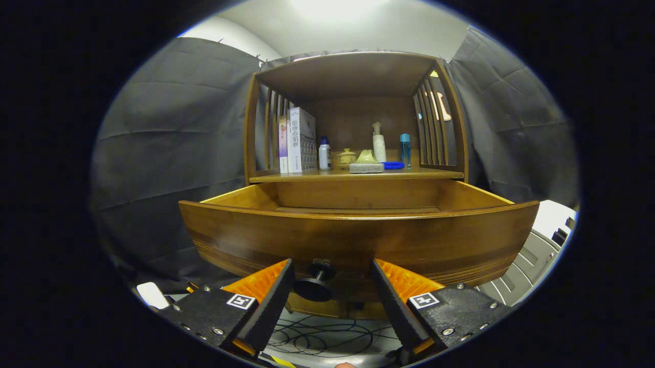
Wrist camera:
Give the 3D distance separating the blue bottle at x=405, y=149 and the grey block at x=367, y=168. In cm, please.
28.7 centimetres

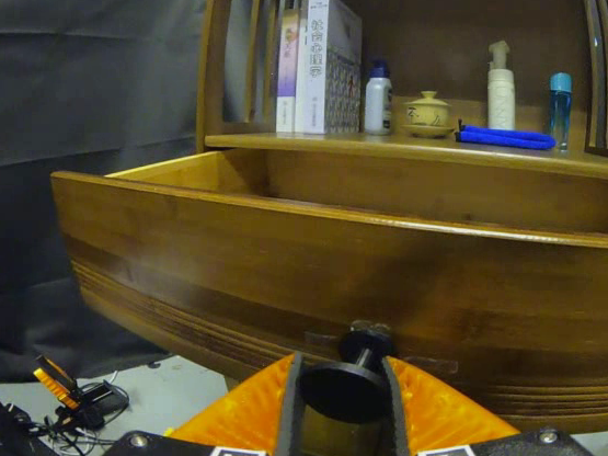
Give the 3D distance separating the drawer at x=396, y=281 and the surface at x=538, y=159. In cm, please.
23.3 centimetres

